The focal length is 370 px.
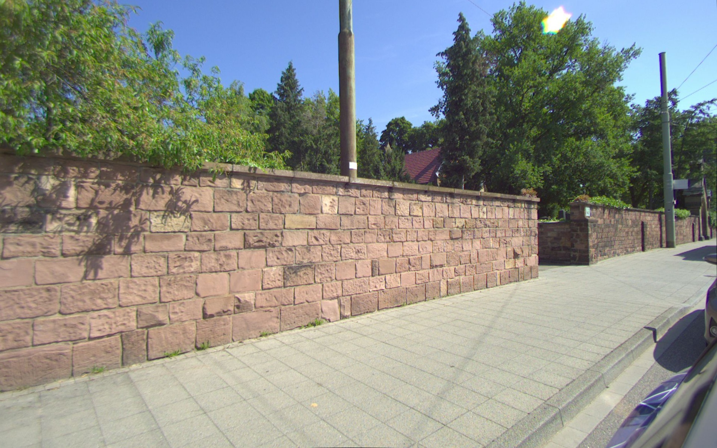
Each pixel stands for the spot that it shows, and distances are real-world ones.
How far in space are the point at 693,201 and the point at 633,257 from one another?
22555 millimetres

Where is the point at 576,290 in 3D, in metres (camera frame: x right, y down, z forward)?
(4.49, 1.36, 7.47)

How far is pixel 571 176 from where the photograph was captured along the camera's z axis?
95.4 ft

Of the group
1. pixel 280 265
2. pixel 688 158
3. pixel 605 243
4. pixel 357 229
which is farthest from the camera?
pixel 688 158

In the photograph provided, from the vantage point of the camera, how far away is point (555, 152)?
27.6 m

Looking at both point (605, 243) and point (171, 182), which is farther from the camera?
point (605, 243)

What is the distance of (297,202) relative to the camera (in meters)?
4.76

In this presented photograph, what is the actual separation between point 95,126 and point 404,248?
437cm

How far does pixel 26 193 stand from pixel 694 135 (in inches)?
1896

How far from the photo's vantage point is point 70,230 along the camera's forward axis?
3247 millimetres

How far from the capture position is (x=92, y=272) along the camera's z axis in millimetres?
3343

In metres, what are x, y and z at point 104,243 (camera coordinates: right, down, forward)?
(-2.29, 0.21, 3.39)

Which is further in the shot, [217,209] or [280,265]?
[280,265]

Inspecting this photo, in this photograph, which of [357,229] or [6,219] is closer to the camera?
[6,219]

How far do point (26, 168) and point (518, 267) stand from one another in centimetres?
864

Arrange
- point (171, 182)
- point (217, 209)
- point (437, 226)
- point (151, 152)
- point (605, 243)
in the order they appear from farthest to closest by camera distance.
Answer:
point (605, 243) > point (437, 226) > point (217, 209) > point (171, 182) > point (151, 152)

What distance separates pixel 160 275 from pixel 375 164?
89.4 ft

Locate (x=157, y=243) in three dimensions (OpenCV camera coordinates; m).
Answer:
(-1.94, 0.23, 3.67)

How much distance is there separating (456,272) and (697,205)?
33.6 metres

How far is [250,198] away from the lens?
4.34 meters

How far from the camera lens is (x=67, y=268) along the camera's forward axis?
321 centimetres

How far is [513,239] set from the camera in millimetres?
8515

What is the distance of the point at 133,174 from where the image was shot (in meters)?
3.56
